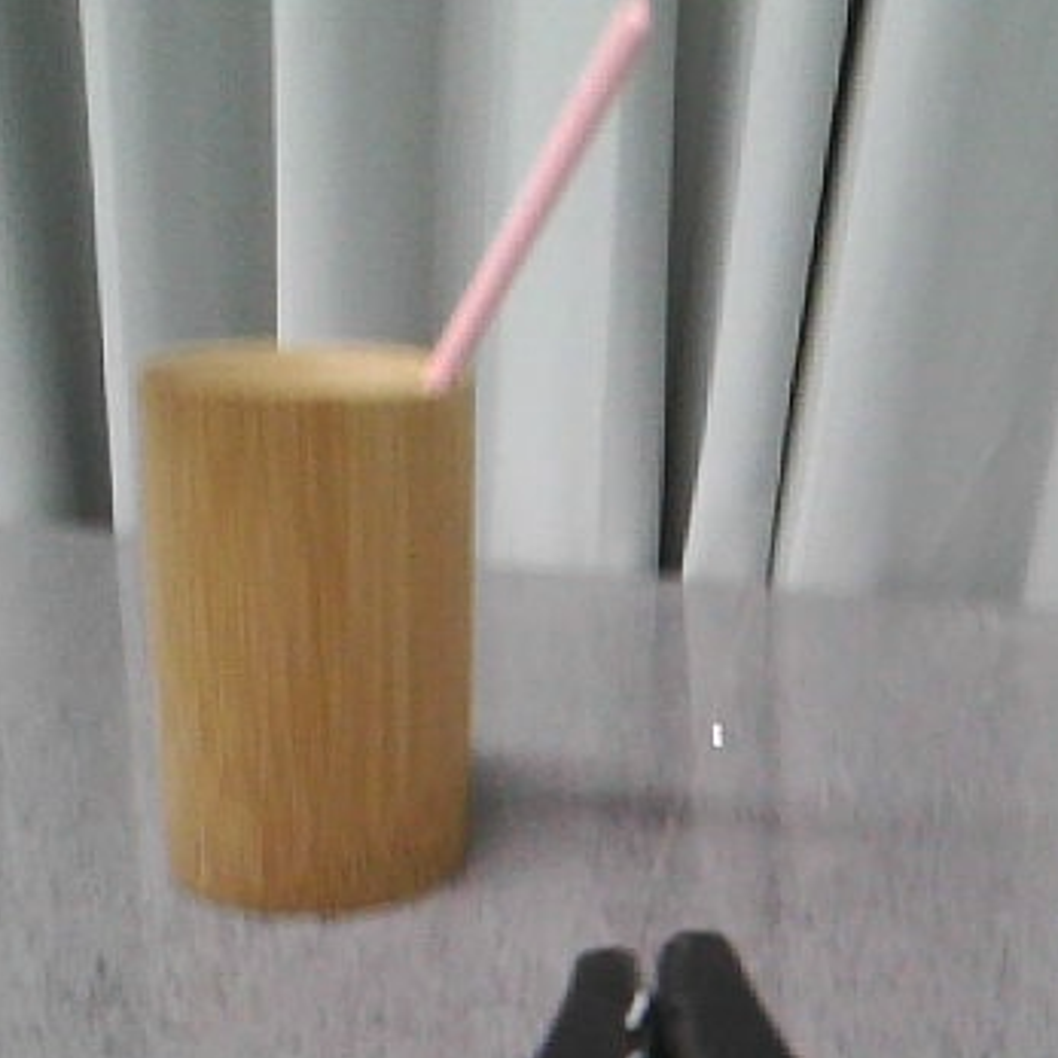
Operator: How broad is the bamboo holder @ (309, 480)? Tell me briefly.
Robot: Width-wise, the bamboo holder @ (309, 480) comes in at 76 mm.
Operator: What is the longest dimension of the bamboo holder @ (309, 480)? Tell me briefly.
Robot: The true length of the bamboo holder @ (309, 480), not its pixel size, is 148 mm.
